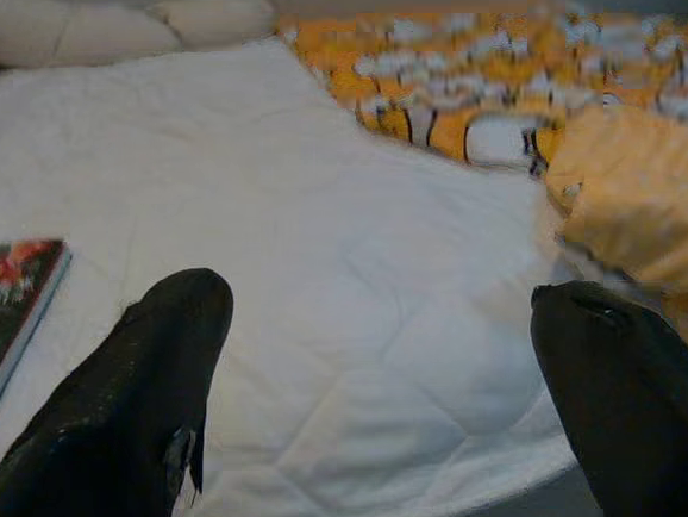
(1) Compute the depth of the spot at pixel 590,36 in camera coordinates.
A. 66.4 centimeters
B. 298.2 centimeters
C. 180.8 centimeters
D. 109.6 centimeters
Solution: D.
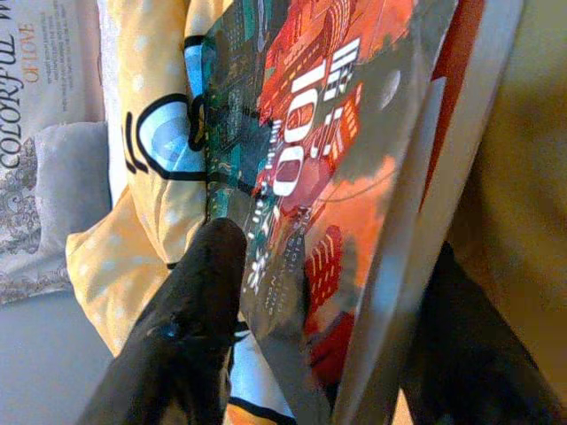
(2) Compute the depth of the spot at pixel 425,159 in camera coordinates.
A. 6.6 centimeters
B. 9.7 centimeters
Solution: A.
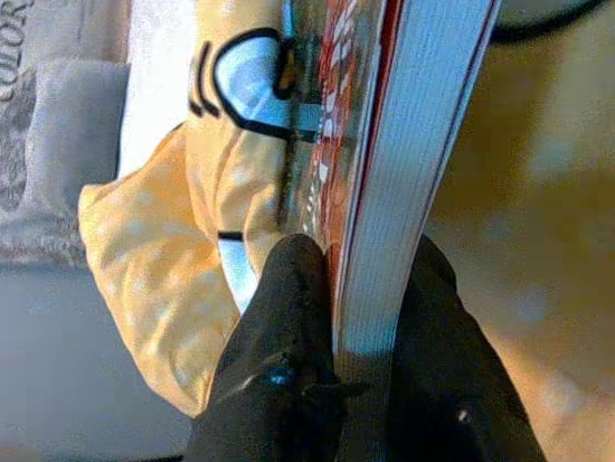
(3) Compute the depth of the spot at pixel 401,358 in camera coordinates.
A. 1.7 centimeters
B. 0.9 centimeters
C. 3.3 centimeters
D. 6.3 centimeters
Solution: D.
